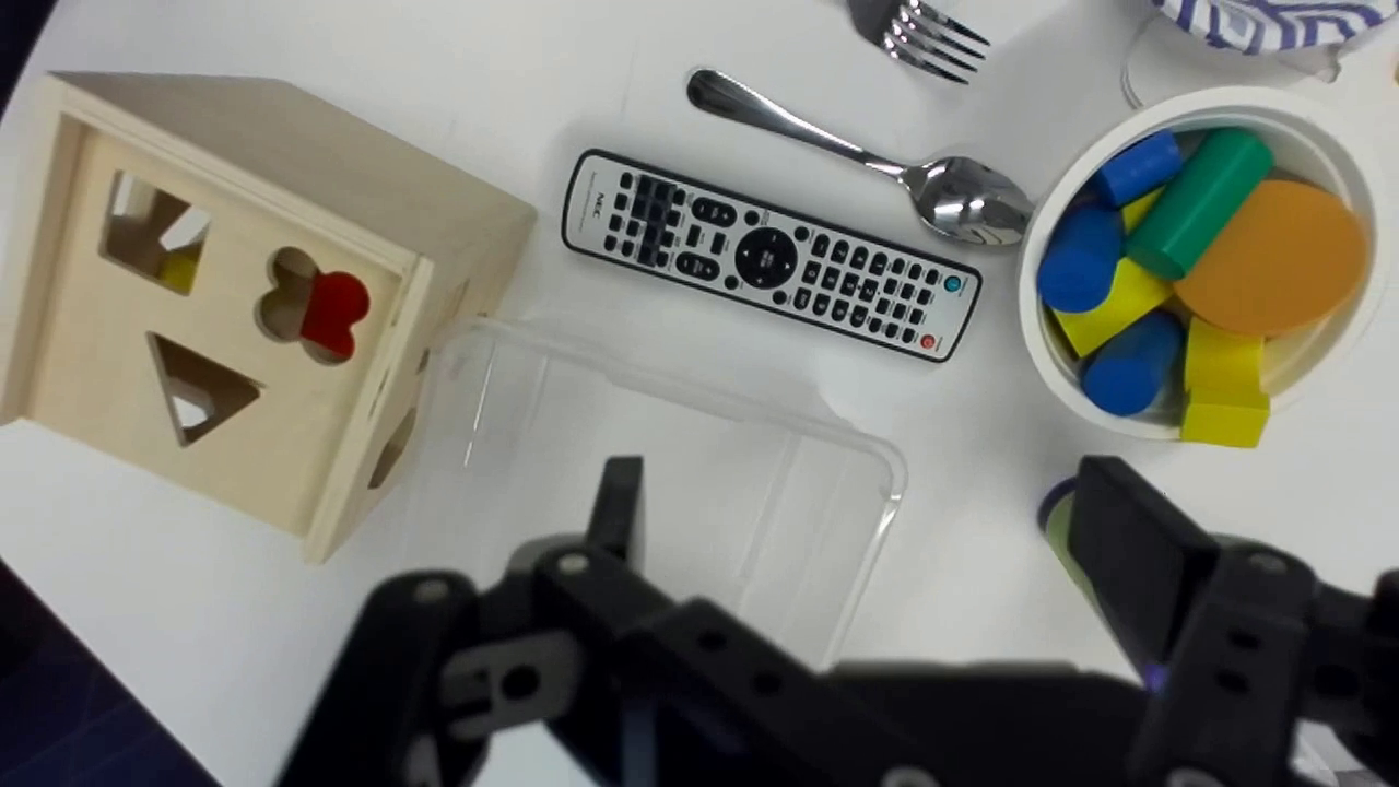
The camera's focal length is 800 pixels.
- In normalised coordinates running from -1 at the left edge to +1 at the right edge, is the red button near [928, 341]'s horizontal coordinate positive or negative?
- Positive
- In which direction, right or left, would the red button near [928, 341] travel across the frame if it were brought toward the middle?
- Left
